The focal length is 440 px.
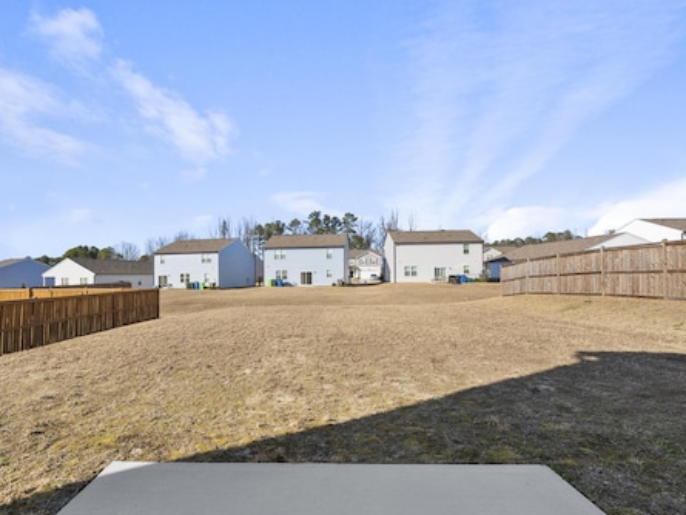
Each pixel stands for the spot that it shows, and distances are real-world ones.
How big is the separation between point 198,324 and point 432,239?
39.6 metres

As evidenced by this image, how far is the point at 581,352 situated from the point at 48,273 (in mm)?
66399

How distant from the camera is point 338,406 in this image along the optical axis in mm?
4745

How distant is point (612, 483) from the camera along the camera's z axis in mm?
3101

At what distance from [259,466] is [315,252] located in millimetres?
46547

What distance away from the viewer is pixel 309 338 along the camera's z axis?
941 cm

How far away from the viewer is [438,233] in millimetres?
51026

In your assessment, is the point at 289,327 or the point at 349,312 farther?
the point at 349,312

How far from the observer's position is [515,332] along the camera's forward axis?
10.4 m

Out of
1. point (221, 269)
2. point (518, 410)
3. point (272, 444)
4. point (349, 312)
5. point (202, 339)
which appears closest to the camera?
point (272, 444)

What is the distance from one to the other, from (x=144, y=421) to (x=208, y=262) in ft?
151

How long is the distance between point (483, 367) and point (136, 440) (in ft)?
16.1

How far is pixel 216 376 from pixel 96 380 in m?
1.69

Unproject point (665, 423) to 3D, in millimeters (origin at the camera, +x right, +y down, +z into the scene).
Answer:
(2931, 1530, 4300)

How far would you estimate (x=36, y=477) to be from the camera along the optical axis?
295 cm

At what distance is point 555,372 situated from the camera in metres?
6.43

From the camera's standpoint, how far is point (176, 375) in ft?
19.9

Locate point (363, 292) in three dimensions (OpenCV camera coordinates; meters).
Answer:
(1.41, 2.72, 34.35)

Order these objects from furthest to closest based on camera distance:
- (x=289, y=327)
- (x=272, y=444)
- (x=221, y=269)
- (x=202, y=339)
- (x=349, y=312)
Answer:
(x=221, y=269), (x=349, y=312), (x=289, y=327), (x=202, y=339), (x=272, y=444)

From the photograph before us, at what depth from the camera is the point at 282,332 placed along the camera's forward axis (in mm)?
10360

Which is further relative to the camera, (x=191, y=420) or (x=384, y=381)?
(x=384, y=381)

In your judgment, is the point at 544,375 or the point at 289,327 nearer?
the point at 544,375

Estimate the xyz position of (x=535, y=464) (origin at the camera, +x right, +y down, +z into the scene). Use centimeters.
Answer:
(140, 153, 335)
